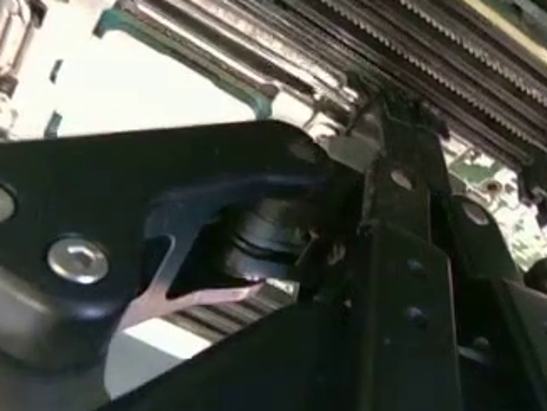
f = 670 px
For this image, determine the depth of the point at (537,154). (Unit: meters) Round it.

0.15m

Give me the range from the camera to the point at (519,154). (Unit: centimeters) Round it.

15cm

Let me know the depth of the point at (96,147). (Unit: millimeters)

92mm

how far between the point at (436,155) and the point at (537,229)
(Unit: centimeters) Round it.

6cm

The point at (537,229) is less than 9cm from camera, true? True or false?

False

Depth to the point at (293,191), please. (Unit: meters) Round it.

0.11m

